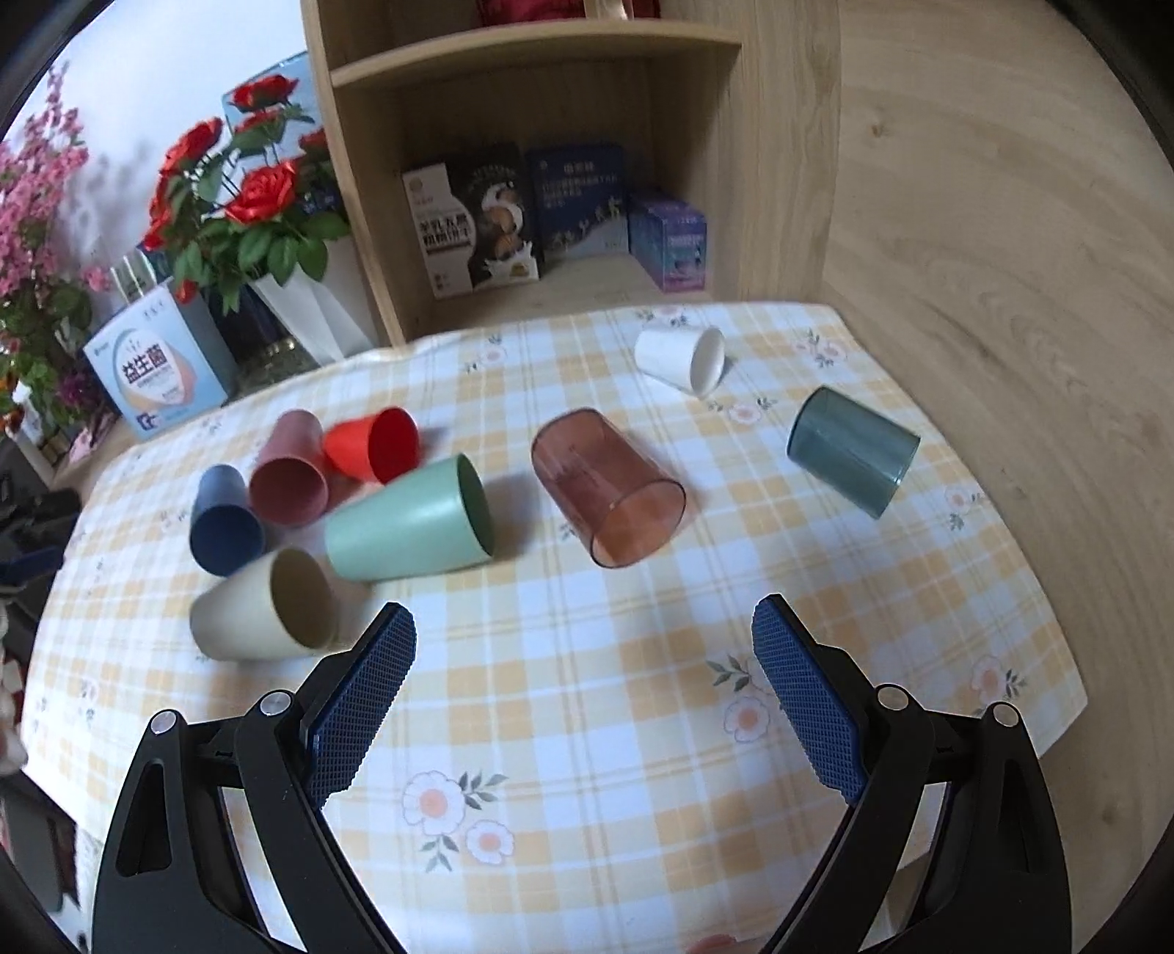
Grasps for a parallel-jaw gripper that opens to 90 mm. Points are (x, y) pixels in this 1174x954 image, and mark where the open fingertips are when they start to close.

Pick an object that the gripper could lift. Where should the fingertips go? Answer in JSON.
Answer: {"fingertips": [[632, 346], [728, 354]]}

